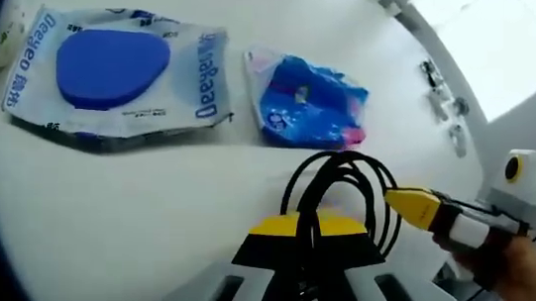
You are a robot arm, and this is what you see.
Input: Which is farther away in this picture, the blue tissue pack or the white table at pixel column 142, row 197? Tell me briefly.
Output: Farther: the blue tissue pack
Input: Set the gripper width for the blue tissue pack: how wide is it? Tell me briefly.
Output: I'd say 7.6cm.
